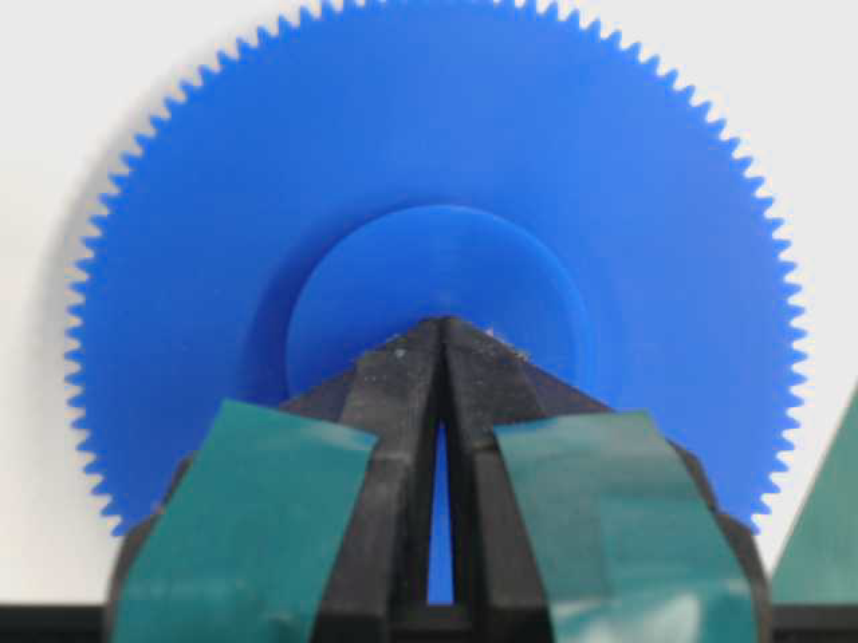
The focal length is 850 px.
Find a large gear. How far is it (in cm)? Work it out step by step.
Pixel: (587, 173)
Edge pixels: (84, 269), (777, 257)
Size in pixels = √((777 − 84)² + (269 − 257)²) = 693 px
Real size ≈ 12.9 cm
Depth = focal length × real size / size in pixels = 850 × 12.9 / 693 = 15.8 cm
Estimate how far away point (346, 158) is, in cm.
15.7
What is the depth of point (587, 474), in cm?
7.8
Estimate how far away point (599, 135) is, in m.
0.157
